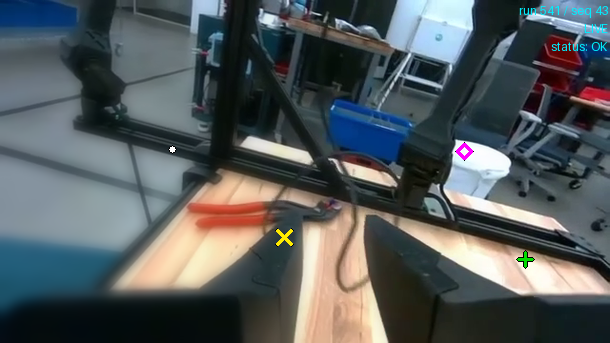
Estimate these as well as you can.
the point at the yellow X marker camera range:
0.3 ft
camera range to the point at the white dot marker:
1.9 ft
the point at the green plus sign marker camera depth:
1.8 ft
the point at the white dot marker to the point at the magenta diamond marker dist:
5.1 ft
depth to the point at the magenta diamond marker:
5.4 ft
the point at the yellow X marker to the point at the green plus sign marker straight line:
2.0 ft
